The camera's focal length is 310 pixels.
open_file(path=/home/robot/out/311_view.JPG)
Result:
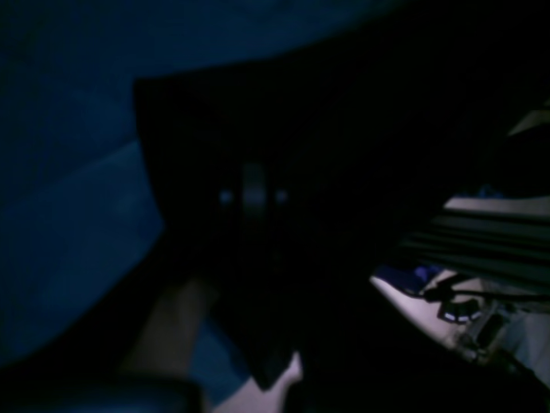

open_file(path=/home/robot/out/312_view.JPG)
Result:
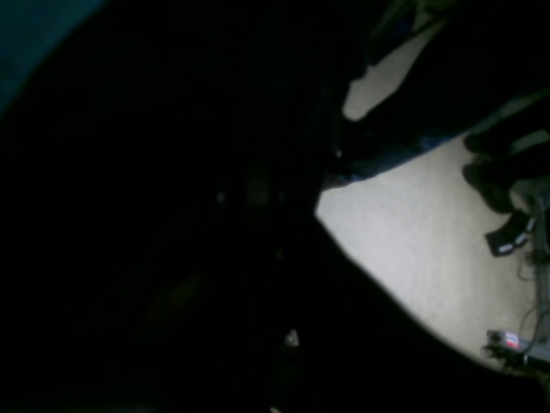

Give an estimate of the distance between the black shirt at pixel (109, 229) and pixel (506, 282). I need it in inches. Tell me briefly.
~65.6 inches
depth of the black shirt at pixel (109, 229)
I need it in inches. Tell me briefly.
It's about 5.8 inches away.
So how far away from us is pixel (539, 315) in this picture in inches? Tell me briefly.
54.8 inches from the camera.
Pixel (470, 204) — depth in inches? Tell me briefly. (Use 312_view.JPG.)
It's roughly 55.9 inches from the lens.
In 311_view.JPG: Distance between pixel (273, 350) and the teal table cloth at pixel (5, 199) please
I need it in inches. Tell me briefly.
Straight line: 7.3 inches.
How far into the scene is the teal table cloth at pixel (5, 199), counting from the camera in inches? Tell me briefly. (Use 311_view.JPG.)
Around 5.5 inches.
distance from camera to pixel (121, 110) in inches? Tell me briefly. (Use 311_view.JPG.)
Roughly 6.4 inches from the viewpoint.
